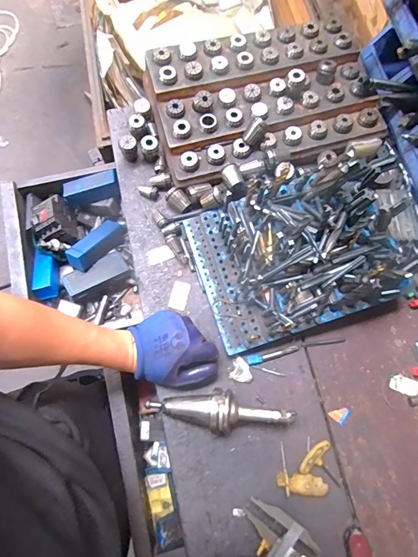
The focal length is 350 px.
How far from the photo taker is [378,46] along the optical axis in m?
0.652

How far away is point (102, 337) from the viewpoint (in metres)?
0.462

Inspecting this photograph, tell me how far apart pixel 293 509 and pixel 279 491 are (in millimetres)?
29

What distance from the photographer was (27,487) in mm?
302

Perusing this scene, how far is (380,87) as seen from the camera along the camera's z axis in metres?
0.598

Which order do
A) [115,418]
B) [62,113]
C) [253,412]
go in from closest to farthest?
1. [253,412]
2. [115,418]
3. [62,113]

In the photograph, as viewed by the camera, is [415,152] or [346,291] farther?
[415,152]

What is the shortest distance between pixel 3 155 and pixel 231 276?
1.373m

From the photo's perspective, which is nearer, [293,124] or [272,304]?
[272,304]

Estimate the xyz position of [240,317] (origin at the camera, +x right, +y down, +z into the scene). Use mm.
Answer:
(48, 60, 539)

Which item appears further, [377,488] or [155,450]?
[155,450]

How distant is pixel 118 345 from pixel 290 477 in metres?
0.310

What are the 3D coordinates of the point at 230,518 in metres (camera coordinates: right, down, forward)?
(0.030, 0.334, 0.491)

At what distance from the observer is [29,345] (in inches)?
14.97

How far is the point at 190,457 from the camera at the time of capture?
1.665ft

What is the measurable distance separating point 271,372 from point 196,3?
4.100 ft

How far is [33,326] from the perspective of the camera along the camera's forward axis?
0.387m

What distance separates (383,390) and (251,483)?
0.243 m

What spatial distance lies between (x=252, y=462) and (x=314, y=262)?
0.305 meters

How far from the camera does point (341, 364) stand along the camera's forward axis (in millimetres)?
547

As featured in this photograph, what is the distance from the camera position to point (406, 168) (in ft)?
2.008

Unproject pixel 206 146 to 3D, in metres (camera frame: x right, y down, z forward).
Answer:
(-0.004, -0.222, 0.590)

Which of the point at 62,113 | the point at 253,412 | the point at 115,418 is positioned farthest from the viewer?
the point at 62,113
